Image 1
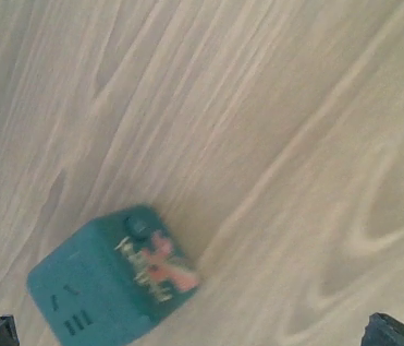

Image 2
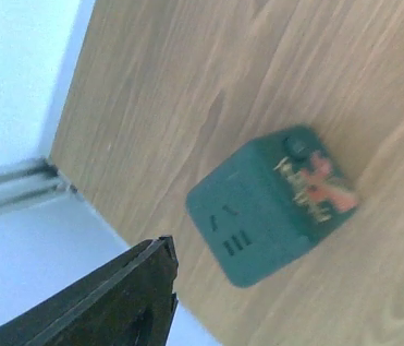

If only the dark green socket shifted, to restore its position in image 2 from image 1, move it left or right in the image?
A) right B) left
A)
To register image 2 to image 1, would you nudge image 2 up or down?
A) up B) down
B)
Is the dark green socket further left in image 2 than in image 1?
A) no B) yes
A)
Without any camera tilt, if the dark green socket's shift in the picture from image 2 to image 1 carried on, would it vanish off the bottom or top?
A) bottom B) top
A)
